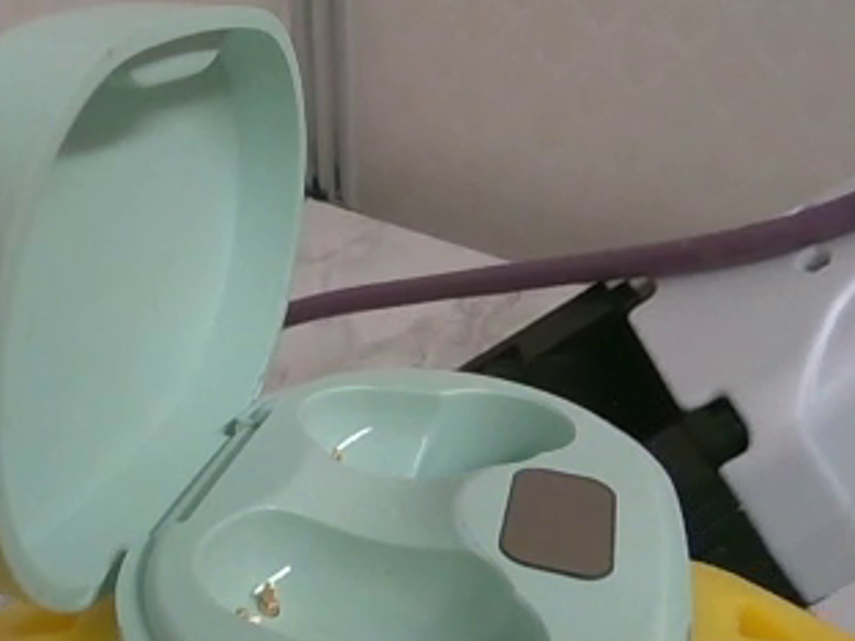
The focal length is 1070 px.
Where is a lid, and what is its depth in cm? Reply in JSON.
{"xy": [80, 283], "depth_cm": 8.2}
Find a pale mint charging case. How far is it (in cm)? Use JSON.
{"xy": [404, 590], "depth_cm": 7.8}
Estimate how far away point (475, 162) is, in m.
0.903
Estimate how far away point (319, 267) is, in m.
0.834
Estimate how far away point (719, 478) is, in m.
0.186
